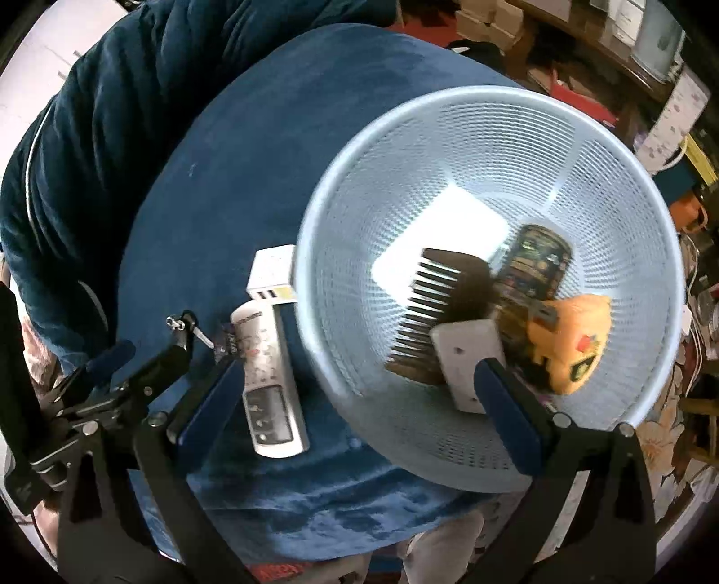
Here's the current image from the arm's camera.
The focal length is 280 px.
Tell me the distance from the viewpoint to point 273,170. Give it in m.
That's 0.286 m.

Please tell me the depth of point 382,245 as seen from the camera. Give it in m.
Point 382,245 sits about 0.205 m away.

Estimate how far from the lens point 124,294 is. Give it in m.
Roughly 0.359 m from the viewpoint.

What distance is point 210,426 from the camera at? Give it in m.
Around 0.074 m.

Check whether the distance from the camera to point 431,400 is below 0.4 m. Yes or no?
Yes.

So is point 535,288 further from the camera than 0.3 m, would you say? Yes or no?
No.

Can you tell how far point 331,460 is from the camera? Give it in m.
The depth is 0.190 m.

